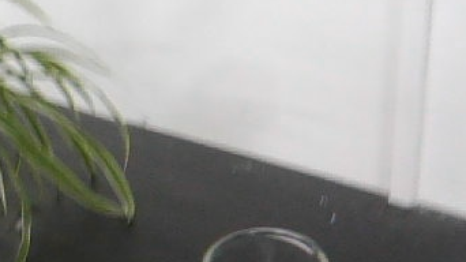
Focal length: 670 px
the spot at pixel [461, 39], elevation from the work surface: 18.1 centimetres
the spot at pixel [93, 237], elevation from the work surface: 0.0 centimetres
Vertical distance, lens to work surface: 32.3 centimetres
